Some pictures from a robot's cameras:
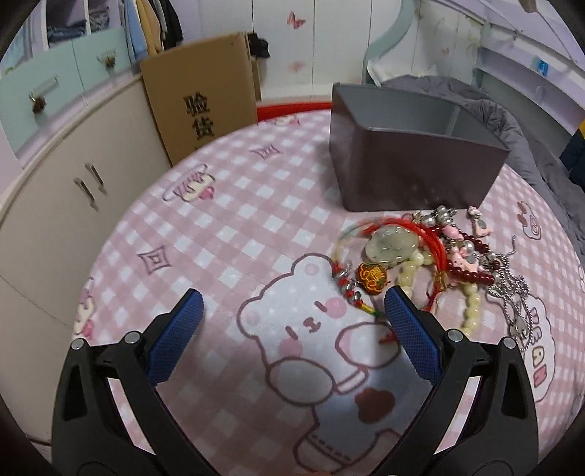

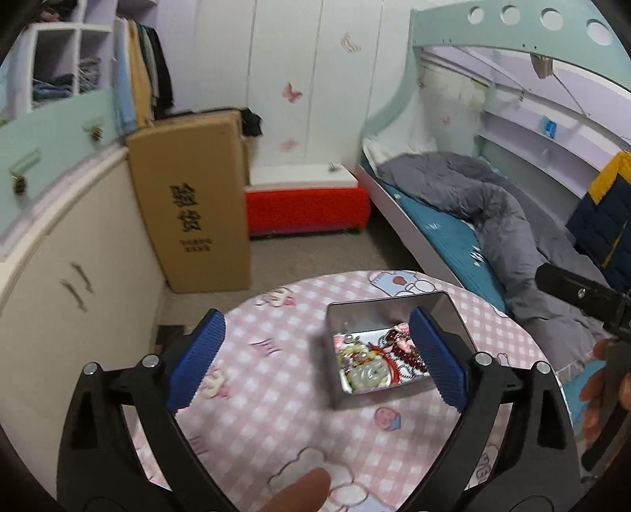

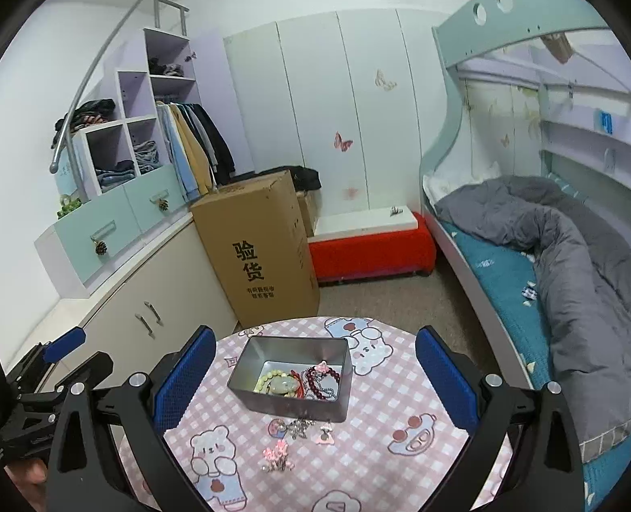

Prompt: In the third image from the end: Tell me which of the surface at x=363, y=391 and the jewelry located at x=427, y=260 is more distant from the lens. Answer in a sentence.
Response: Depth comparison of the surface at x=363, y=391 and the jewelry located at x=427, y=260: the farther is the jewelry located at x=427, y=260.

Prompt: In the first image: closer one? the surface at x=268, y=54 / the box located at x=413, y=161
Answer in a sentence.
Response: Of the surface at x=268, y=54 and the box located at x=413, y=161, the camera is closer to the box located at x=413, y=161.

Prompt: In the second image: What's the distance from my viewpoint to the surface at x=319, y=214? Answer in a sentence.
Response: The range from the camera to the surface at x=319, y=214 is 57.6 in.

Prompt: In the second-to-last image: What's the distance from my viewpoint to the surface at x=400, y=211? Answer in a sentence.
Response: Measured from the camera, the surface at x=400, y=211 is 47.0 in away.

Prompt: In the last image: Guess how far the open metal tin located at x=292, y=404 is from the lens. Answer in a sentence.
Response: The open metal tin located at x=292, y=404 lies at roughly 9.9 in from the camera.

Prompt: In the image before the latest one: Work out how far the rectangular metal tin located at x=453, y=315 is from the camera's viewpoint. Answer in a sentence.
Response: The camera's distance to the rectangular metal tin located at x=453, y=315 comes out to 9.2 in.

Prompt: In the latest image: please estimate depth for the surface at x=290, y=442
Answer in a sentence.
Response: The z-distance from the camera to the surface at x=290, y=442 is 9.8 in.

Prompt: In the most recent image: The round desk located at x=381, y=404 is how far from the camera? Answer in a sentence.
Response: The distance from the camera to the round desk located at x=381, y=404 is 10.8 in.

